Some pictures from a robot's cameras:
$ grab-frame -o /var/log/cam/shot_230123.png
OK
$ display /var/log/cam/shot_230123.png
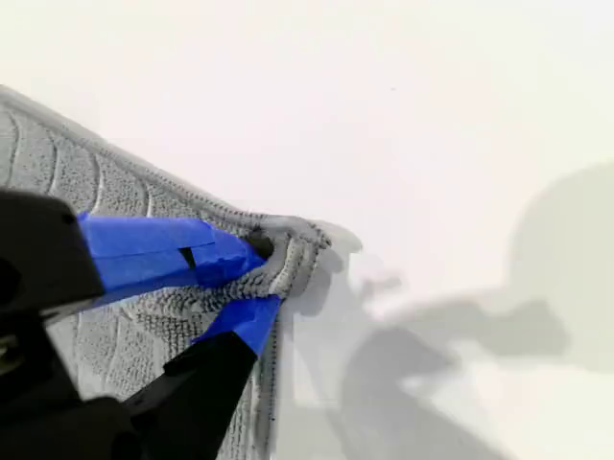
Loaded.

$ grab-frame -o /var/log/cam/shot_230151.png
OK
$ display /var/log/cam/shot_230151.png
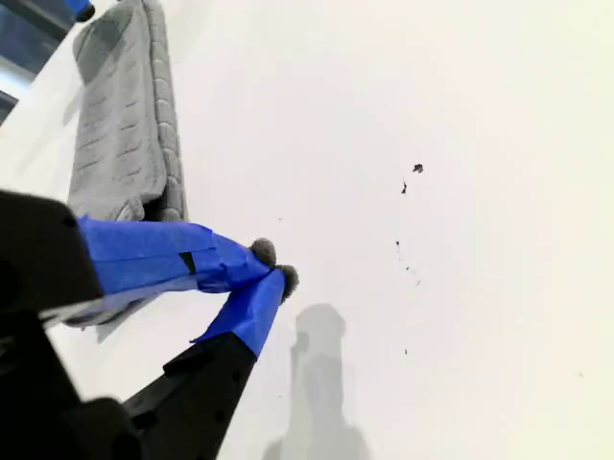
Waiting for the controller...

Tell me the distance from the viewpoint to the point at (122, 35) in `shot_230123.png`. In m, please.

0.160

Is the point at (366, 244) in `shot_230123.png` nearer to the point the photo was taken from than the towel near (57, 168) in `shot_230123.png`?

Yes

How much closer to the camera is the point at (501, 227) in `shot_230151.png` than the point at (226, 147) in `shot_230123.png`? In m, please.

0.023

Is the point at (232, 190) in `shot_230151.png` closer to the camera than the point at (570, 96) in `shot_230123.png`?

No

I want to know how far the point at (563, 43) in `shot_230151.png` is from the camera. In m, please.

0.137

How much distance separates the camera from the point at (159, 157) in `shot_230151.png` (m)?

0.274

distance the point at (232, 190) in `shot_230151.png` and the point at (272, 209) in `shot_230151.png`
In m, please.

0.037

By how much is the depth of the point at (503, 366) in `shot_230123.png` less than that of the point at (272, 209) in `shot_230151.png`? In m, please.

0.072

